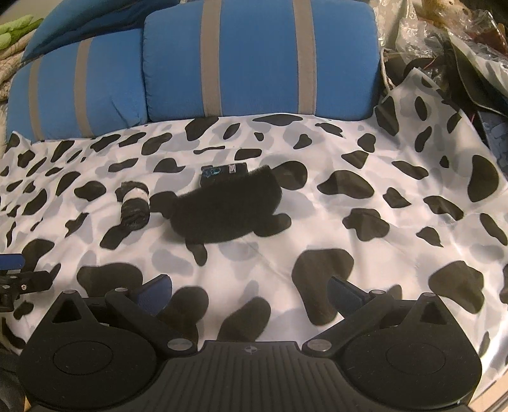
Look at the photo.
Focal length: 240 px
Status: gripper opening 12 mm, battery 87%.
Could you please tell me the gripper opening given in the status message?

The gripper opening is given as 12 mm.

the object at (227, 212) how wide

7 centimetres.

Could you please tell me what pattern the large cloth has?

Black cow-print patches on white

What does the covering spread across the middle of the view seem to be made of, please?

It seems to be made of soft fabric.

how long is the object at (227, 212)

13 centimetres.

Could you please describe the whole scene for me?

A black gripper reaches in from the bottom of the view over a white cloth with black patches, on which a few dark items are lying. Behind the cloth are two blue, padded-looking items with grey-brown stripes, and assorted belongings are gathered in the top corners.

